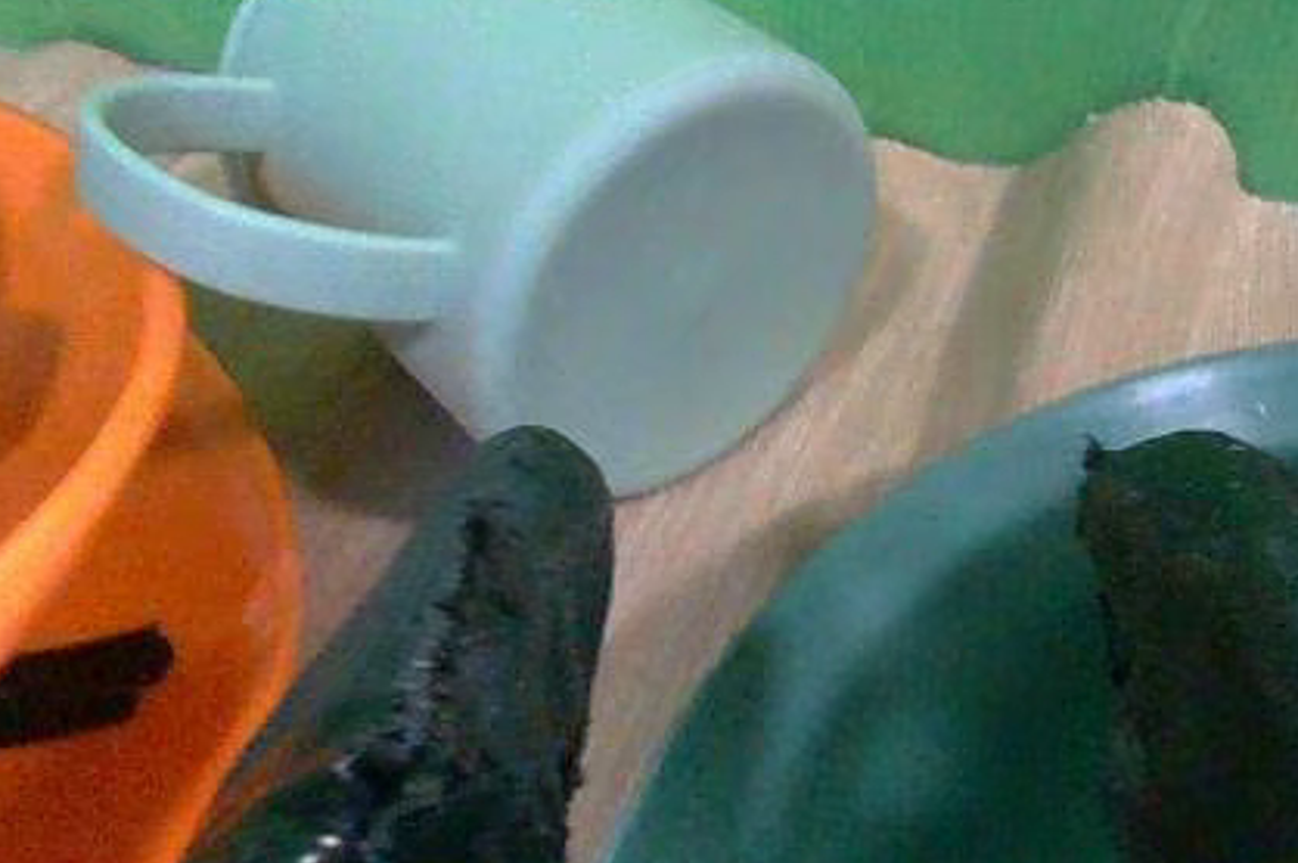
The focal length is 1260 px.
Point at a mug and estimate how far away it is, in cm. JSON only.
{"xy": [588, 197], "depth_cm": 15.1}
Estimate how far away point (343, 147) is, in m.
0.17
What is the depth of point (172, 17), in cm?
28.7
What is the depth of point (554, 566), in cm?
8.5
